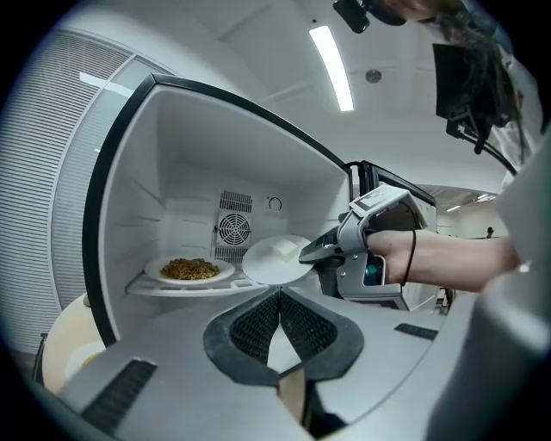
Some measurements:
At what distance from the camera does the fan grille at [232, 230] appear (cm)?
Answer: About 32.5 centimetres.
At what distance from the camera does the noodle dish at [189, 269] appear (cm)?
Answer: About 17.2 centimetres.
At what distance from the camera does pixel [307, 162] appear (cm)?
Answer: About 24.0 centimetres.
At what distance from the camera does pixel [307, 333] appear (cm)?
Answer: About 6.9 centimetres.
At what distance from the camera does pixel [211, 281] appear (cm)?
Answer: About 15.8 centimetres.
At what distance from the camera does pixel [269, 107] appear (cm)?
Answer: About 184.9 centimetres.
